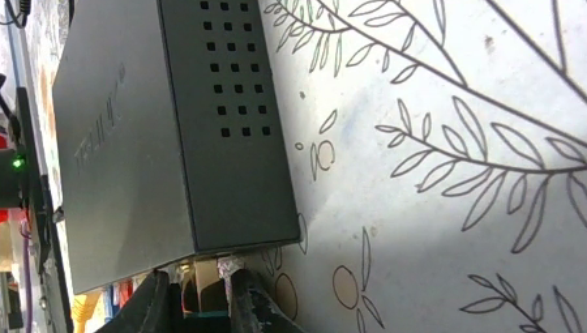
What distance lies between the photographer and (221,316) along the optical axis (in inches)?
5.09

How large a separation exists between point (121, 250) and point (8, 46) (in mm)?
635

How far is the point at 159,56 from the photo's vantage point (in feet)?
0.407

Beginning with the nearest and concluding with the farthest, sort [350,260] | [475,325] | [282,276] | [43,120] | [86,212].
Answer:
[475,325]
[350,260]
[282,276]
[86,212]
[43,120]

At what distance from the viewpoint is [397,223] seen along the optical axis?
0.100 meters

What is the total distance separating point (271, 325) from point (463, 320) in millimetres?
31

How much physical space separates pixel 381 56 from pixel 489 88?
0.92 inches

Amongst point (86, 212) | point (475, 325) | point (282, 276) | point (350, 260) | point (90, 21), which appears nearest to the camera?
point (475, 325)

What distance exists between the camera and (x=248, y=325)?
0.321 ft

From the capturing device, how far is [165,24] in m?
0.122

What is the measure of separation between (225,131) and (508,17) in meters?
0.061

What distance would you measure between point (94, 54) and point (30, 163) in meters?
0.412

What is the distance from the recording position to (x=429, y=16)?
3.61 inches

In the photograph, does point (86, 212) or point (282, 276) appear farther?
point (86, 212)

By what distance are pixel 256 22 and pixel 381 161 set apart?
51 mm

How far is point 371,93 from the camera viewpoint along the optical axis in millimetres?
104

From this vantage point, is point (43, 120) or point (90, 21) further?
point (43, 120)

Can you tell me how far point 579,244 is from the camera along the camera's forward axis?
73 mm

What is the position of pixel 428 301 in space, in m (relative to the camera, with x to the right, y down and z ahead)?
(0.021, 0.022, 0.094)

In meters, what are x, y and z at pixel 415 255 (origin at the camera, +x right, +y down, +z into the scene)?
(0.020, 0.015, 0.097)

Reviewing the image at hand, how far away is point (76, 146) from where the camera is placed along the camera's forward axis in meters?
0.215

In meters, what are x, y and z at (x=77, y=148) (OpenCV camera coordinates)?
(-0.086, -0.008, 0.215)

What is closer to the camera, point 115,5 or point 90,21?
point 115,5
